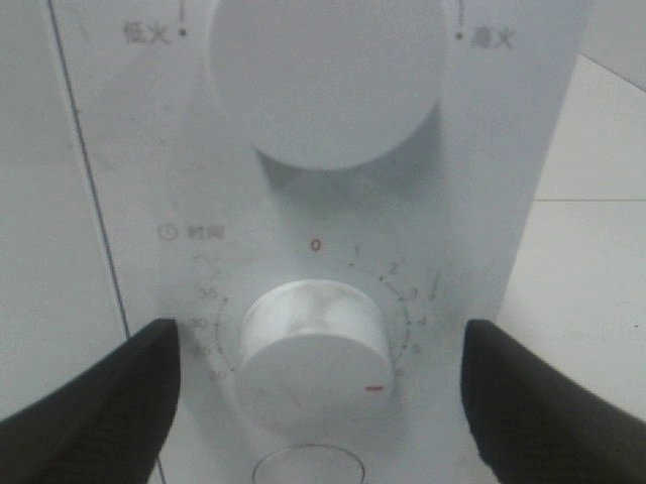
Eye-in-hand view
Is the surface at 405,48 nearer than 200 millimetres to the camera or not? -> Yes
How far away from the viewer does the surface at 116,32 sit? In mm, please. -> 88 millimetres
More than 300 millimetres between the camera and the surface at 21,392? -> No
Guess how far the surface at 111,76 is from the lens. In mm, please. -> 92 millimetres
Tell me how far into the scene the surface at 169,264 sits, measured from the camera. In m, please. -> 0.12 metres
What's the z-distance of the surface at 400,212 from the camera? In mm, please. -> 109 millimetres
